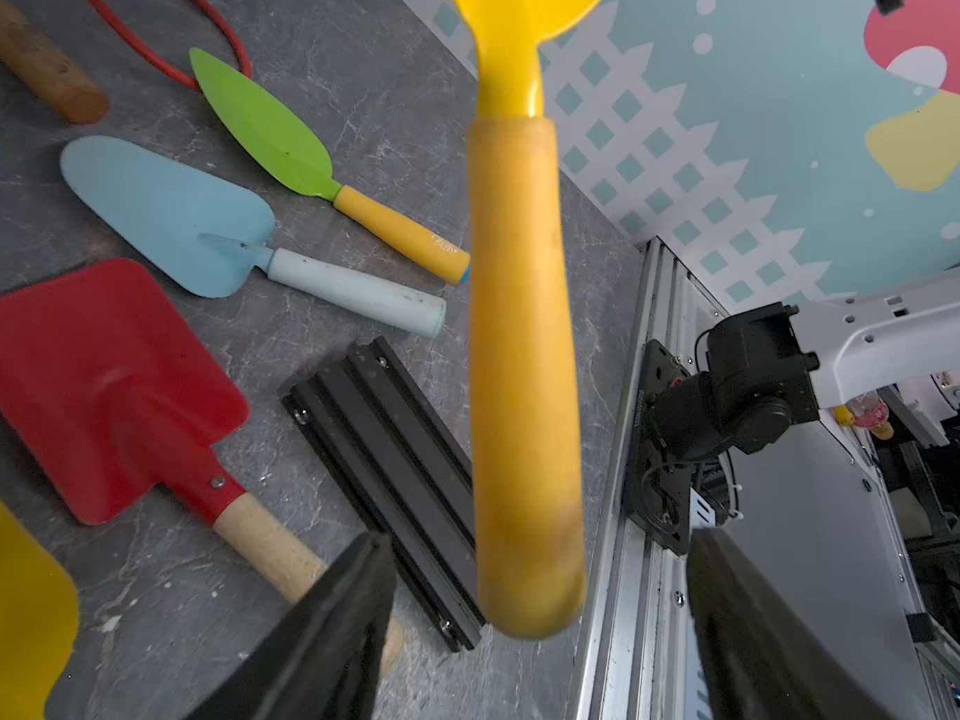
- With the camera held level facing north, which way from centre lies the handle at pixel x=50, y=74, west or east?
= west
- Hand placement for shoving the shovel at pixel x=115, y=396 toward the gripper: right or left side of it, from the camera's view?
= left
